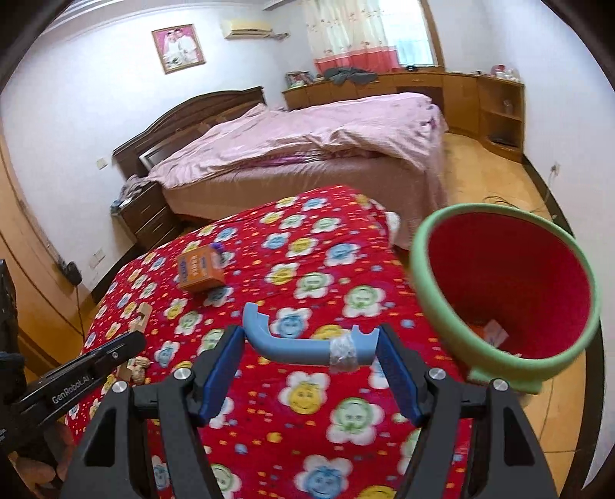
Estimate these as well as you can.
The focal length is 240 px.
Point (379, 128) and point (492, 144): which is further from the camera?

Point (492, 144)

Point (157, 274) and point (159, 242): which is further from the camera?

Point (159, 242)

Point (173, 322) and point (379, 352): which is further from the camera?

Point (173, 322)

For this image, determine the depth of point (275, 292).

25.7 centimetres

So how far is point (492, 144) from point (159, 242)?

315.2 centimetres

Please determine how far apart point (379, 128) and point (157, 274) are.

77.5 centimetres

